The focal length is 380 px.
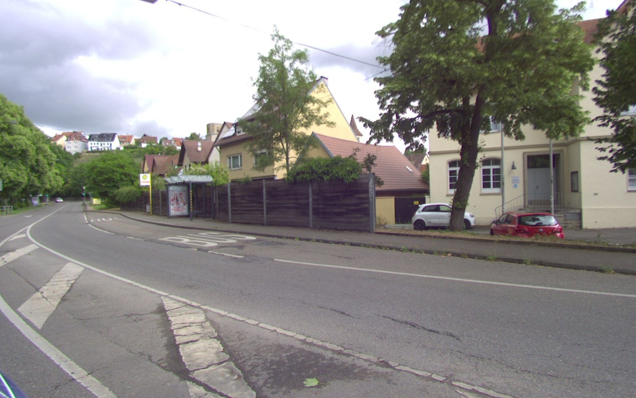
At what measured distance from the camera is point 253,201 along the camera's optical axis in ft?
59.5

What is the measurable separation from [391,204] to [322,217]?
481 inches

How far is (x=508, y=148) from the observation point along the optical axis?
2339 cm

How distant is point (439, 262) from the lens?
8474 millimetres

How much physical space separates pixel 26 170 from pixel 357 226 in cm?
5692

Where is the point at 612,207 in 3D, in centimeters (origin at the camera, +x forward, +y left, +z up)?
(1959, -1482, -42)

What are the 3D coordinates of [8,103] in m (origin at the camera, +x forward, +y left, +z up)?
(49.79, 41.82, 12.53)

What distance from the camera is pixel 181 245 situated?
13.0m

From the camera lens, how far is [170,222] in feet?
74.3

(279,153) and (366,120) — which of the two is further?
(279,153)

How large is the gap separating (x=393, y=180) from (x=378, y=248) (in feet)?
72.1

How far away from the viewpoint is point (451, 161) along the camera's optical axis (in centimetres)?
2479

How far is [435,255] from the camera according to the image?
949cm

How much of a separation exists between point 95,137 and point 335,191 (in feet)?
99.9

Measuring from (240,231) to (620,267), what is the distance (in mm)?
12083

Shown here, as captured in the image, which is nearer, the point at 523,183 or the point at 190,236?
the point at 190,236

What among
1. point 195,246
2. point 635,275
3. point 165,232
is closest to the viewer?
point 635,275

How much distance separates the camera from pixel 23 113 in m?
57.8

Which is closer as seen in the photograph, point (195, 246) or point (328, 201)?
point (195, 246)

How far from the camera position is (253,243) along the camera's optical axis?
12.7m

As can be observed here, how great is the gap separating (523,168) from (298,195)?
1515 cm

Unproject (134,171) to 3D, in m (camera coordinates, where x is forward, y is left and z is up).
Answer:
(49.76, 24.48, 3.56)

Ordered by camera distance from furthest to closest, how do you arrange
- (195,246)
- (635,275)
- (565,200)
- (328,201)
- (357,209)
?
(565,200)
(328,201)
(357,209)
(195,246)
(635,275)
